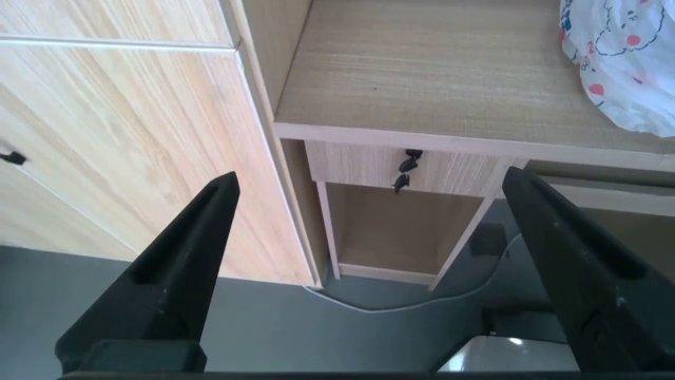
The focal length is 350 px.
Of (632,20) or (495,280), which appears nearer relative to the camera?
(632,20)

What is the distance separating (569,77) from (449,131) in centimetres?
19.0

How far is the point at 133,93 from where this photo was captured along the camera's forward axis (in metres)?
0.38

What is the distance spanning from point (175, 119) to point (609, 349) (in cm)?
44.2

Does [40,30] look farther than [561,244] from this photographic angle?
Yes

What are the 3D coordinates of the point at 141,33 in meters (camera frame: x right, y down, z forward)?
(-0.180, -0.152, 0.315)

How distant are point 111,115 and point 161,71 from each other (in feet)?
0.41

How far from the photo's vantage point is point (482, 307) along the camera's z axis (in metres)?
0.99

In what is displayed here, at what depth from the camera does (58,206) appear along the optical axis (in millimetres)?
692

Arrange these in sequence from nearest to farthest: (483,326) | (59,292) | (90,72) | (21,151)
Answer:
(90,72) < (21,151) < (483,326) < (59,292)

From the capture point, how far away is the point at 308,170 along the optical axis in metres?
0.60

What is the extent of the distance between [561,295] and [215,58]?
0.34 meters

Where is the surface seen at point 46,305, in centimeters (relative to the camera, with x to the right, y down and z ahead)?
(-90.8, 33.4, 107.3)

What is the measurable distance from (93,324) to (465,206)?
0.68 m

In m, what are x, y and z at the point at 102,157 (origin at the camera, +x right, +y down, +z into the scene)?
(-0.346, -0.060, 0.506)

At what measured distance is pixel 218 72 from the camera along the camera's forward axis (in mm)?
345

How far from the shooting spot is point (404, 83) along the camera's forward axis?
1.457ft

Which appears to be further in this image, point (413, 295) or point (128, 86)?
point (413, 295)

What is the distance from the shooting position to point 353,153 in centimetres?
47.2

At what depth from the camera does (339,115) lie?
1.378 ft

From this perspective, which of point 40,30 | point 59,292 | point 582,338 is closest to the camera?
point 582,338

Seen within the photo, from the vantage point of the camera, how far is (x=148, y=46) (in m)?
0.33

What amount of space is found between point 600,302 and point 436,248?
898mm
